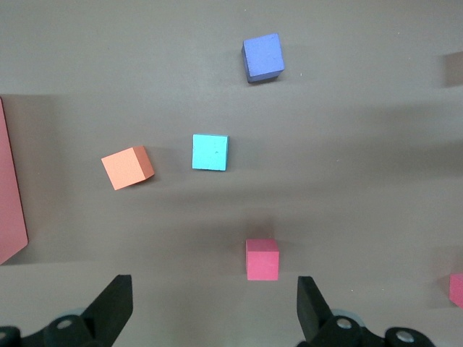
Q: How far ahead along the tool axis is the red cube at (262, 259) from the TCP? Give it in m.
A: Still 0.346 m.
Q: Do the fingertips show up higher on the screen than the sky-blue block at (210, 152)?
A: No.
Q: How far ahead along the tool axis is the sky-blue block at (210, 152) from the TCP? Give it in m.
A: Still 0.325 m.
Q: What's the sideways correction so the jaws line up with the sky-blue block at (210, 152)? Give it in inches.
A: Close to 1.2 in to the left.
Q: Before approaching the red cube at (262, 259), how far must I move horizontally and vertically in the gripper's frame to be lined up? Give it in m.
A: Move 0.062 m to the right and 0.122 m down.
